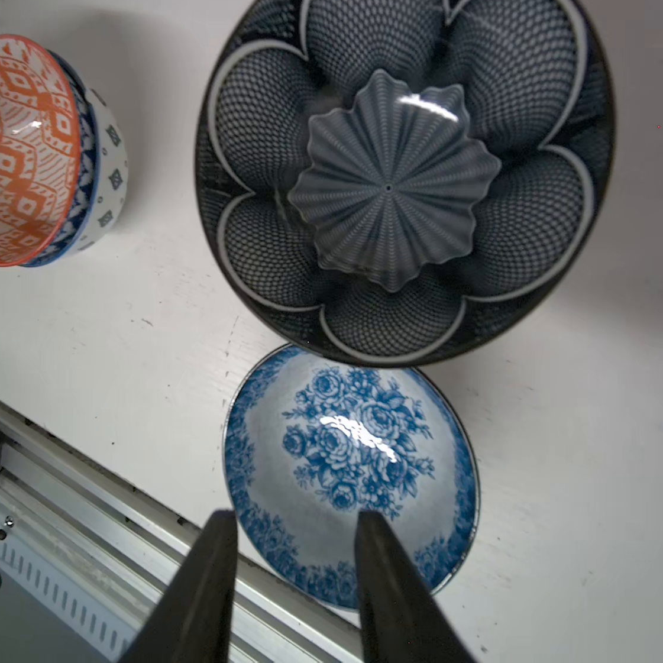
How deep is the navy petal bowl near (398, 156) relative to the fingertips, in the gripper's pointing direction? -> 9.7 centimetres
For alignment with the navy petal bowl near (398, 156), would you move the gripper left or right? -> right
